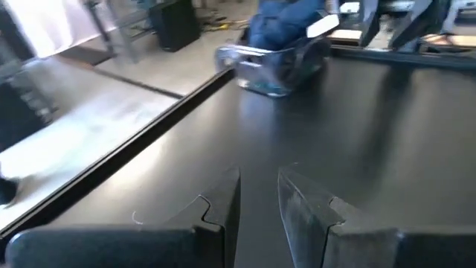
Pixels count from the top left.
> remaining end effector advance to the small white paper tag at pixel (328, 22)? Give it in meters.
About 0.408 m along the axis.
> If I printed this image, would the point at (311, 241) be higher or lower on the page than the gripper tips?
In the image, the point at (311, 241) appears lower than the gripper tips.
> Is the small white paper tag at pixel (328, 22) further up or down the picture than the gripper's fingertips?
The small white paper tag at pixel (328, 22) is further up in the picture.
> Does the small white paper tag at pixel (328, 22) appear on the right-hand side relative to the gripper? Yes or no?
yes
